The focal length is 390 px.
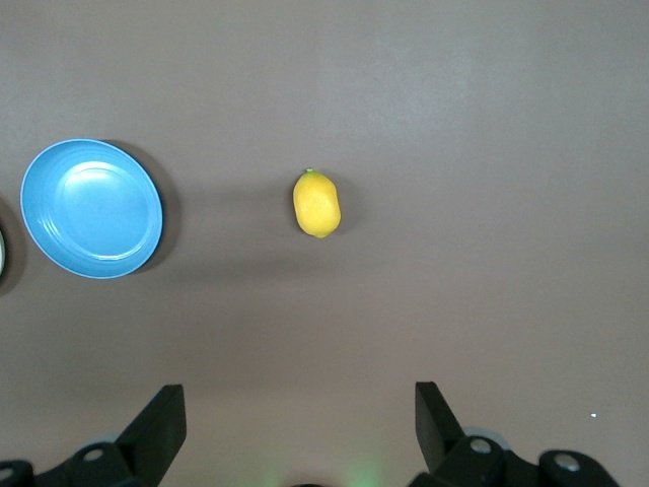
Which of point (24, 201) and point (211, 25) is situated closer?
point (211, 25)

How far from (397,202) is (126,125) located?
15.31 inches

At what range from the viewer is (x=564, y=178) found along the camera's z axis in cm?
53.6

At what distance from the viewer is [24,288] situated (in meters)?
0.603

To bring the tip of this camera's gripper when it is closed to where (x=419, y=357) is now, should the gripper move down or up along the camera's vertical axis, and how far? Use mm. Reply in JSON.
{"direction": "down", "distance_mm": 116}

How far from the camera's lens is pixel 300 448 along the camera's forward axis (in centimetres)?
66.5

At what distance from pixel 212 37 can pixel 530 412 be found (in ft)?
2.413

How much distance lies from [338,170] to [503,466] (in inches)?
18.67

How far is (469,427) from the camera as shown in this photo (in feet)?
2.107

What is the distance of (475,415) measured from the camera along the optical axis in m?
0.638

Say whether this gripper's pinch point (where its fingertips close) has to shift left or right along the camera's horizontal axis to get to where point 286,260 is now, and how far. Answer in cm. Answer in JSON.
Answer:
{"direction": "left", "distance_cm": 4.9}

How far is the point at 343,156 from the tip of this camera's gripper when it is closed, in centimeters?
41.8

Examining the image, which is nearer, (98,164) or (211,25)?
(211,25)

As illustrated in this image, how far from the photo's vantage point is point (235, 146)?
539mm

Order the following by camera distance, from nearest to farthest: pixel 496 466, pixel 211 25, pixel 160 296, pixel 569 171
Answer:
pixel 496 466, pixel 211 25, pixel 569 171, pixel 160 296

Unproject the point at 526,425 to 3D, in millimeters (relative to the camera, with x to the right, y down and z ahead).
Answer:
(329, 297, 640)

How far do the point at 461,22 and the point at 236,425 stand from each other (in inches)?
27.05

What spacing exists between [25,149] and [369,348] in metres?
0.577

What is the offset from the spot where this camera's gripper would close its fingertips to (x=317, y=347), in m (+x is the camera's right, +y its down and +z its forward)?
(-0.003, 0.100, 0.450)

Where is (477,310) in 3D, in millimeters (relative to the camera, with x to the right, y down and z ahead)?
(227, 99, 591)

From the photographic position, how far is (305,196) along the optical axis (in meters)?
0.502

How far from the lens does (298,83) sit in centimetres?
51.5

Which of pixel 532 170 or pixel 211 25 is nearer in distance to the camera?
pixel 211 25

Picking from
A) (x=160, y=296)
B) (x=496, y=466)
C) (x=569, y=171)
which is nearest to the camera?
(x=496, y=466)

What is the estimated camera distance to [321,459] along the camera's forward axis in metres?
0.669

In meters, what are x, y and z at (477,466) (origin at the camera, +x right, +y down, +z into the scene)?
(0.037, 0.055, 0.096)

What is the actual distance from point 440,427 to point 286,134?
0.472 m
